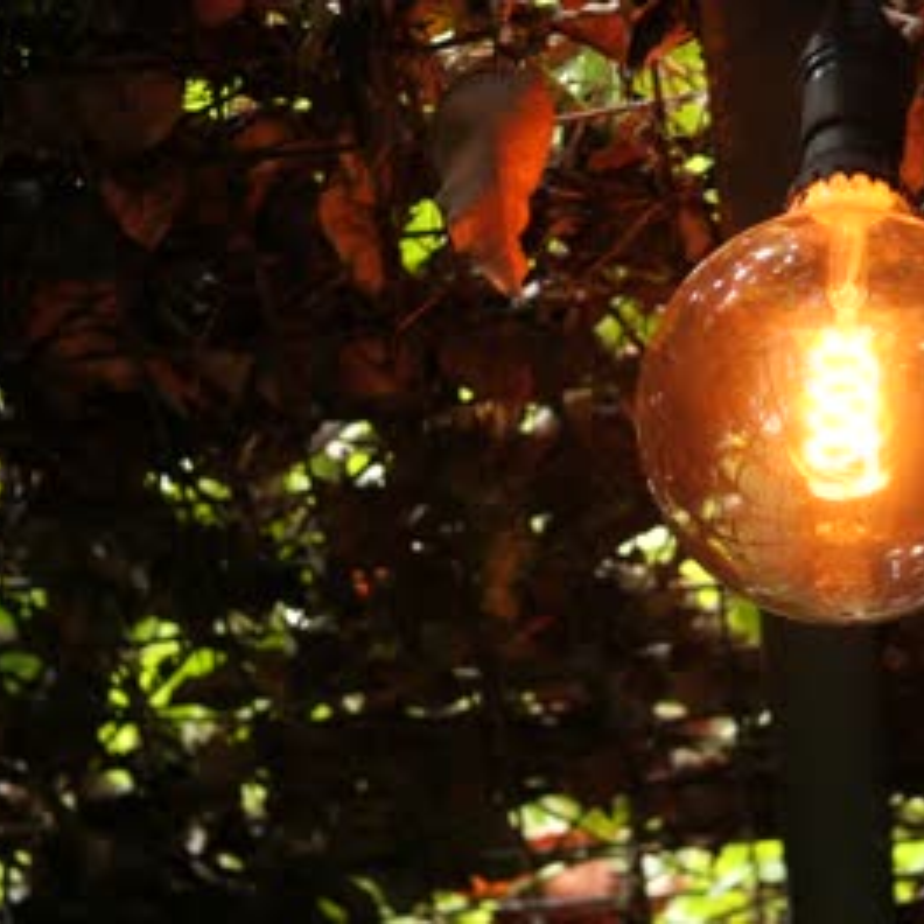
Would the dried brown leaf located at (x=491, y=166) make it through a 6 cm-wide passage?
Yep.
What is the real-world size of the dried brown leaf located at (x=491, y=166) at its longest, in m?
0.069 m.
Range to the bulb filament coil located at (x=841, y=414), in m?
1.020 m.
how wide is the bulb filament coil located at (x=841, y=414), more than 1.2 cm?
Yep.
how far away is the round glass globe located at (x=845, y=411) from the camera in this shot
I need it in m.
1.020 m.
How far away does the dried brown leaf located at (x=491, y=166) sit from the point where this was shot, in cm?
113.8 cm.
